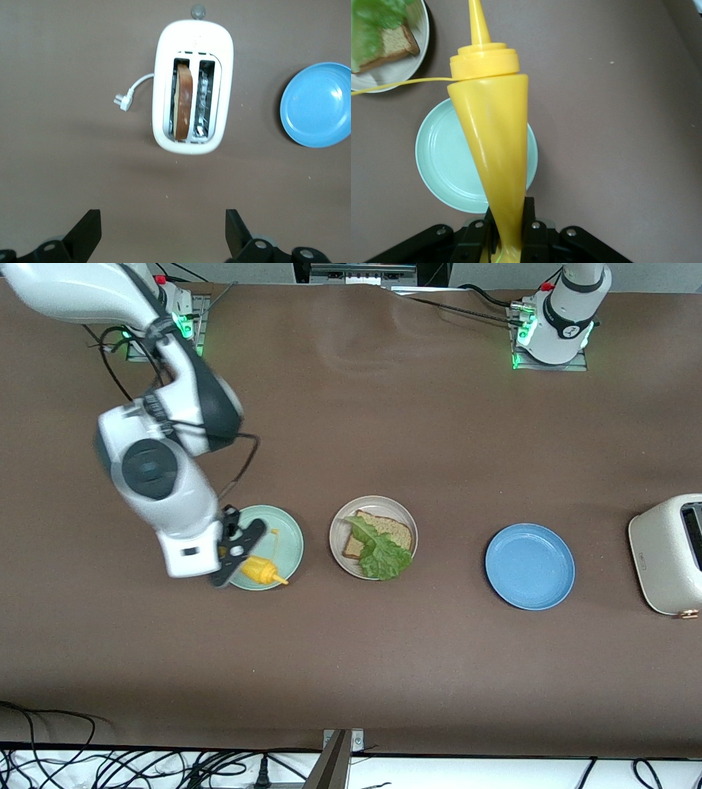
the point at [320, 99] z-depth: 20 inches
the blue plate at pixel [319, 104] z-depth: 20 inches
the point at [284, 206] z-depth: 22 inches
